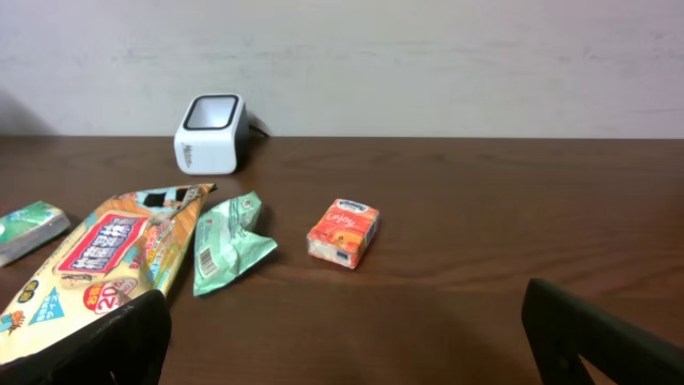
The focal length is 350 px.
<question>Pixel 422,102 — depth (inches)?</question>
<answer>about 22.4 in</answer>
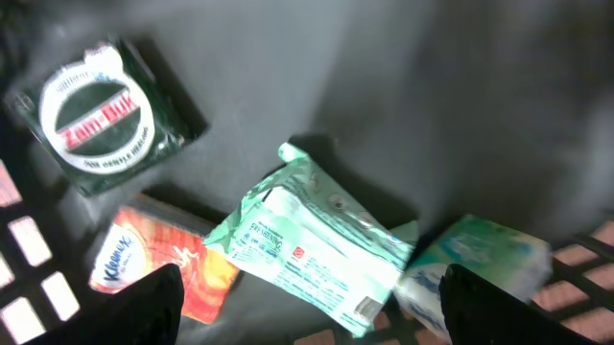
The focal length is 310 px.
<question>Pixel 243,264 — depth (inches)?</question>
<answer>about 6.4 in</answer>
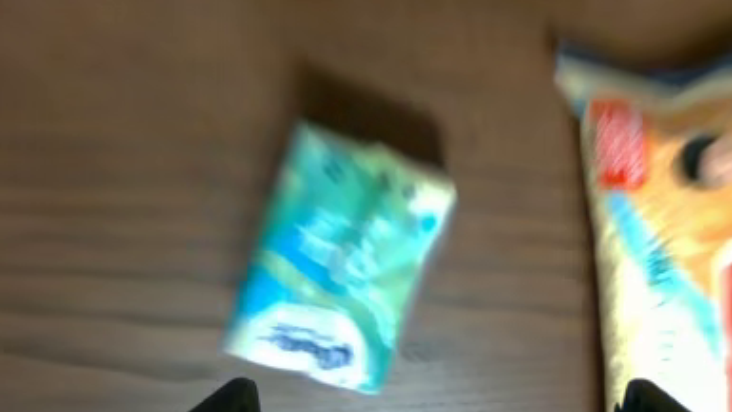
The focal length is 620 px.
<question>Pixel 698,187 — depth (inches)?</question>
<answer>about 6.8 in</answer>
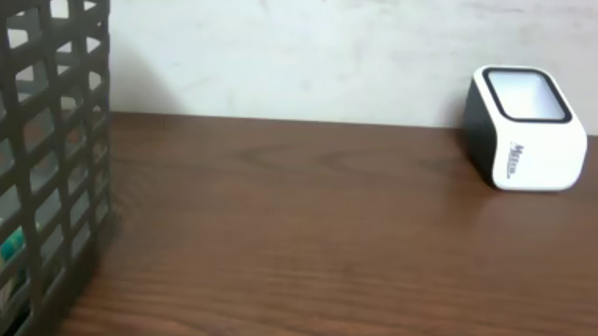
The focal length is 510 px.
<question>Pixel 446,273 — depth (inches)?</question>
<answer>about 15.1 in</answer>
